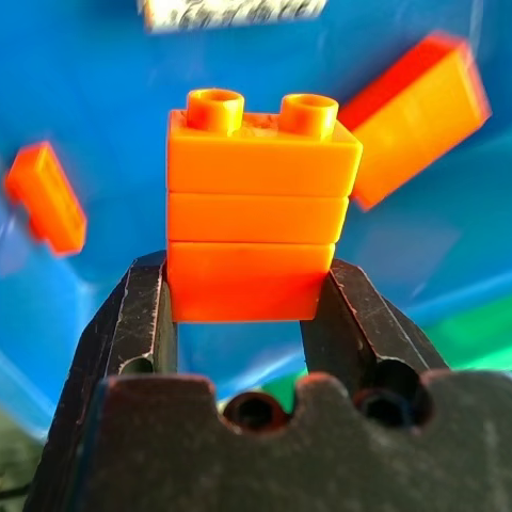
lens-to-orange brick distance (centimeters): 8.0
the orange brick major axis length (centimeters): 3.4
